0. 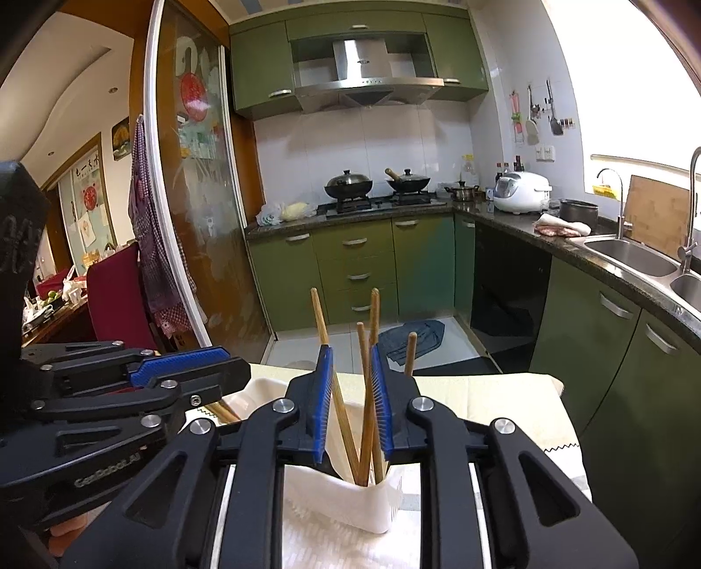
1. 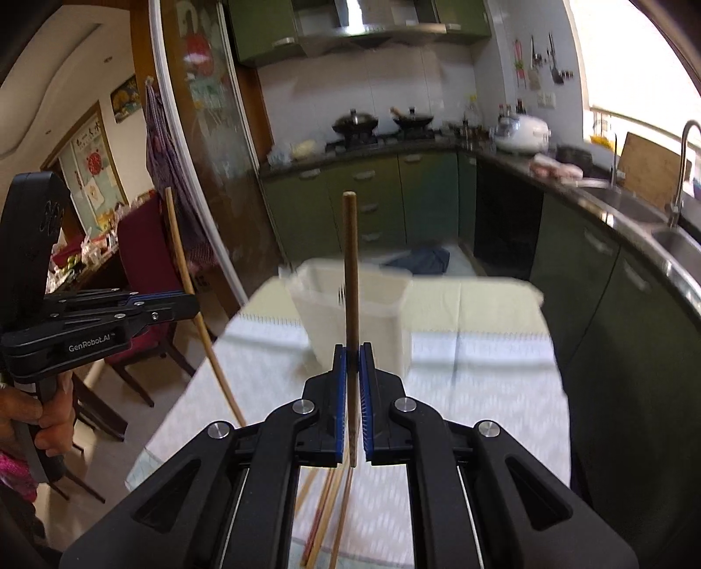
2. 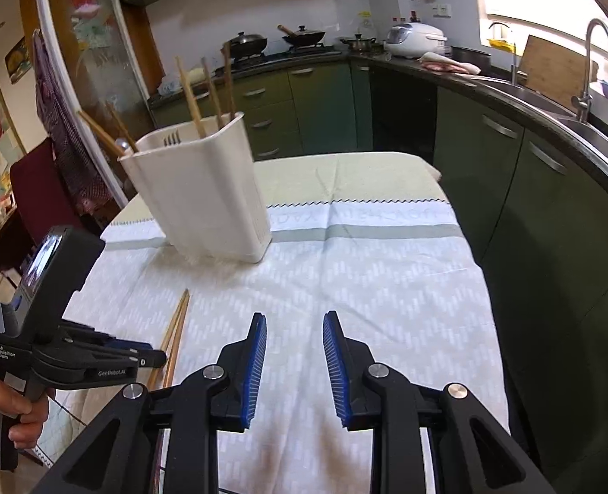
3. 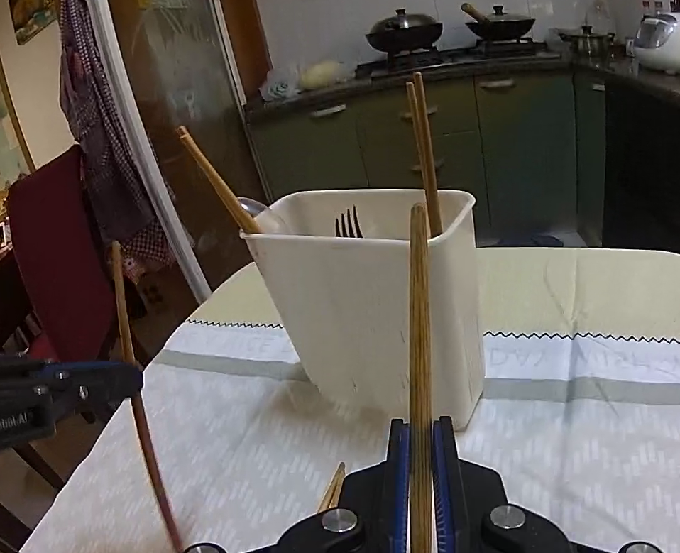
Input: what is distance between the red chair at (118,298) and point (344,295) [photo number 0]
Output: About 51.2 inches.
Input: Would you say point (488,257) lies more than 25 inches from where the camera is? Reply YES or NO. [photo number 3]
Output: NO
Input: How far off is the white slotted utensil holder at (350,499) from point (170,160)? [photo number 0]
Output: My estimate is 46.4 inches.
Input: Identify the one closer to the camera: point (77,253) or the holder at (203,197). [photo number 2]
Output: Point (77,253) is closest.
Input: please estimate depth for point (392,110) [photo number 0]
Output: 67.8 inches from the camera.
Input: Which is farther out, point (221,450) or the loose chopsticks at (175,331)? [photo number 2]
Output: The loose chopsticks at (175,331), it's more distant.
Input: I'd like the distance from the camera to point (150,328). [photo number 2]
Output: 10.0 inches, roughly.
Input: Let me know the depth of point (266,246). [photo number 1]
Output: 64.7 inches.
